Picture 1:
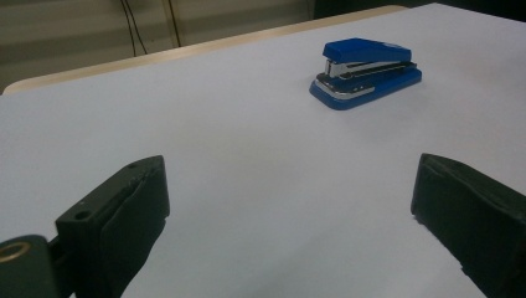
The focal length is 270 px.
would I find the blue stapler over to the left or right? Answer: right
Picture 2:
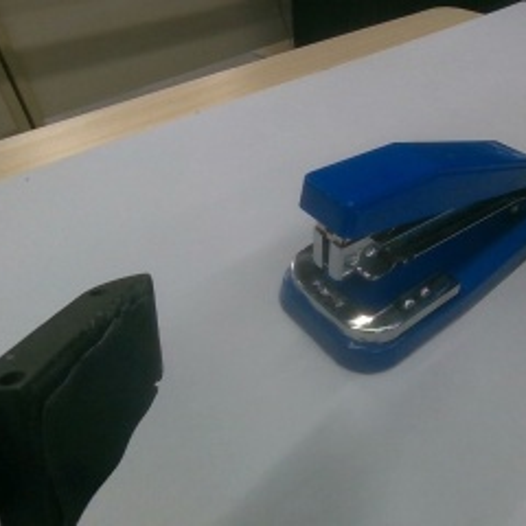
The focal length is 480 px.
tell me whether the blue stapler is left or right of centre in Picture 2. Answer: right
